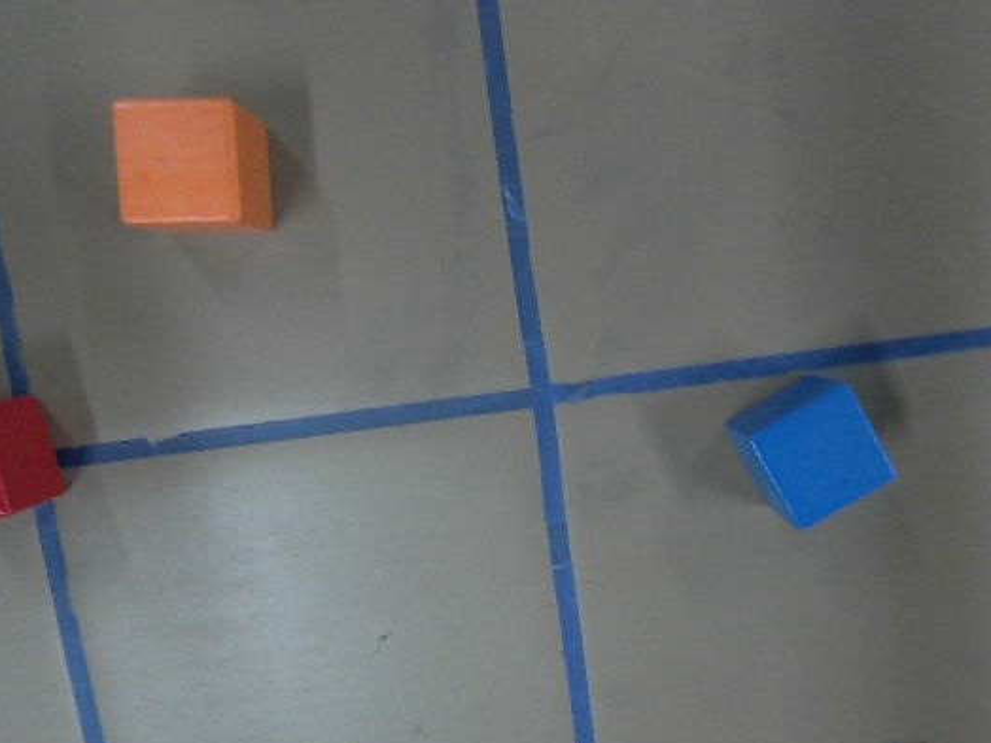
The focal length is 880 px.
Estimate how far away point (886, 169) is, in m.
0.412
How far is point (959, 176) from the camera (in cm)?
41.3
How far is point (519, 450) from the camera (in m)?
0.428
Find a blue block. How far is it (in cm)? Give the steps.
Pixel: (812, 452)
Edges: (779, 391), (843, 507)
Span in pixels = sqrt((843 - 779)**2 + (507 - 391)**2) = 132 px
Actual span ~ 6.1 cm
Depth = focal length * actual span / span in pixels = 880 * 6.1 / 132 = 40.7 cm
